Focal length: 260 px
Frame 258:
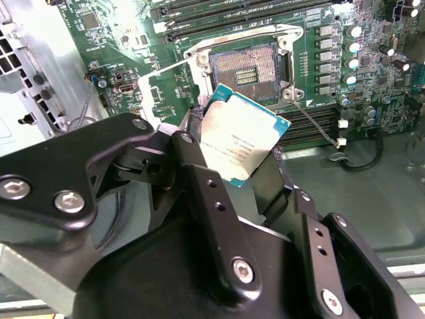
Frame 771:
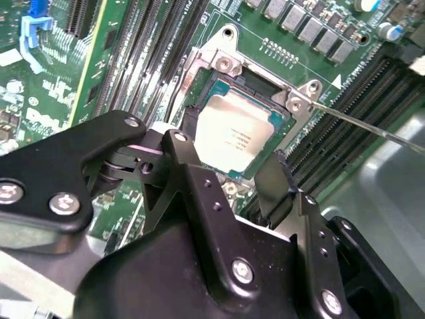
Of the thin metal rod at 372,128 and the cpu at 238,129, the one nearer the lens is the thin metal rod.
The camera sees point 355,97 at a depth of 14.8 cm.
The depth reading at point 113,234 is 21.5 cm.
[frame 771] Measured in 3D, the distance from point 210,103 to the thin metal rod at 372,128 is 7.9 cm.
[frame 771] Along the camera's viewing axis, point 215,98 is 14.4 cm out.
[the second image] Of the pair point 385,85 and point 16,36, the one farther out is point 385,85.
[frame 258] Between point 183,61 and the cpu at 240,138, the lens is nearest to the cpu at 240,138.
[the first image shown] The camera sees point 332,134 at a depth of 26.9 cm.
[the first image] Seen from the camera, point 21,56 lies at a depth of 24.5 cm.
